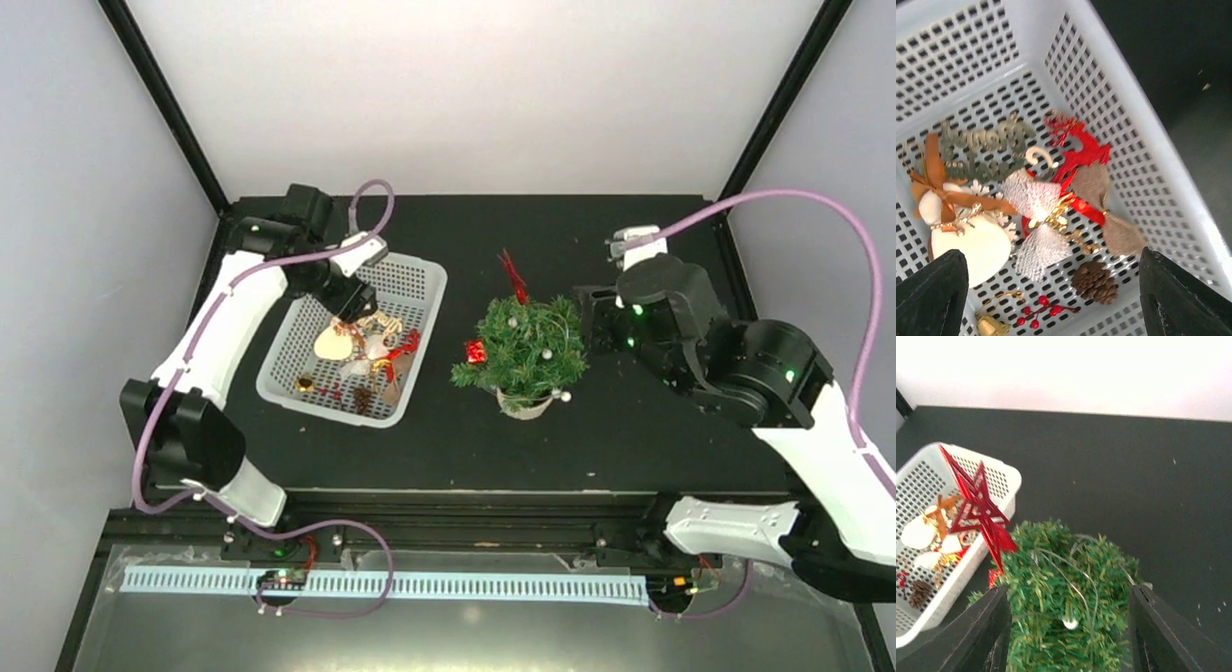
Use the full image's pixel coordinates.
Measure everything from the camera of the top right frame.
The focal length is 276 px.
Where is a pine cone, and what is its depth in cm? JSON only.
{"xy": [1095, 281], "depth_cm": 26.5}
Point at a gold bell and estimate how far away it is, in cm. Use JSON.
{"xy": [990, 325], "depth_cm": 27.7}
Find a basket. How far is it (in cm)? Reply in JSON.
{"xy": [1164, 161], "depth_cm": 20.1}
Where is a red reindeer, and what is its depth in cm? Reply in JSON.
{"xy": [1078, 150], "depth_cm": 29.3}
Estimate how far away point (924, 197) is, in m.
0.268
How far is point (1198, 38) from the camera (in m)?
0.309
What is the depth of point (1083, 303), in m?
0.295
